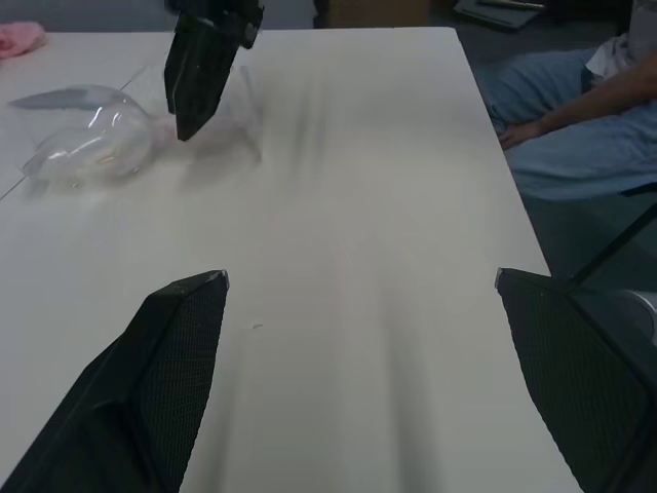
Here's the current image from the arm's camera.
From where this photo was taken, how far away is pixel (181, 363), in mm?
The estimated depth of pixel (181, 363) from the camera is 72 mm.
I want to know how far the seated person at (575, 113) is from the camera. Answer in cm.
The seated person at (575, 113) sits 90.4 cm from the camera.
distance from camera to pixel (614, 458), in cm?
Seen from the camera, pixel (614, 458) lies at a depth of 6.2 cm.
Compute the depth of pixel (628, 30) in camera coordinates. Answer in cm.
In camera coordinates, pixel (628, 30) has a depth of 90.3 cm.
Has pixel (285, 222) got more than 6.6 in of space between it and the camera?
Yes.
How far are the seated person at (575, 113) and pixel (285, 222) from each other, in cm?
The distance of the seated person at (575, 113) from pixel (285, 222) is about 90.2 cm.
